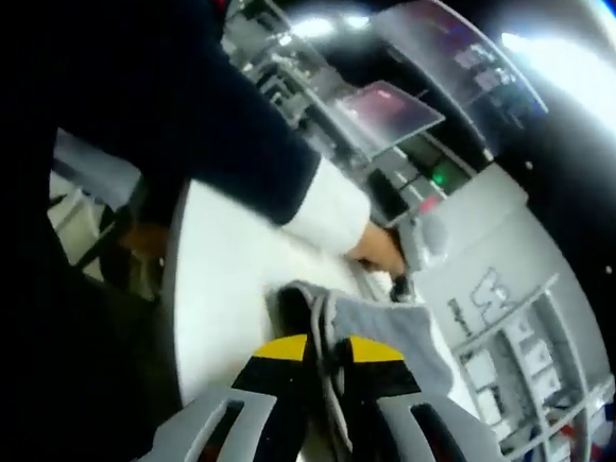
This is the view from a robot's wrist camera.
**Question:** Point <318, 82> — depth? [centimeters]
**Answer:** The distance between the lens and point <318, 82> is 428.4 centimeters.

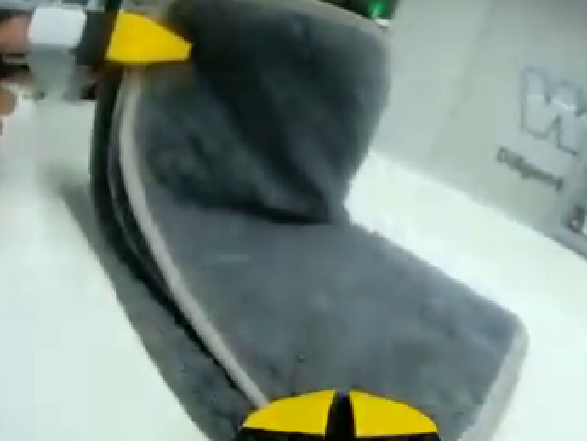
**Question:** Point <99, 387> — depth? [centimeters]
**Answer:** The distance between the lens and point <99, 387> is 10.8 centimeters.

